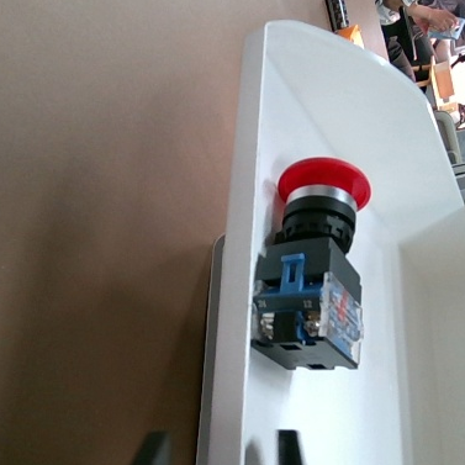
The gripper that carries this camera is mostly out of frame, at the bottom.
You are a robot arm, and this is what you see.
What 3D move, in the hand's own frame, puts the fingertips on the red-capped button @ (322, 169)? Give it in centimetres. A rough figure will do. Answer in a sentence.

Using the gripper's own axes, the move from the fingertips to the red-capped button @ (322, 169) is 4 cm to the right, 10 cm up and 4 cm forward.

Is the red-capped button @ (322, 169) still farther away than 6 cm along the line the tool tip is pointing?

No

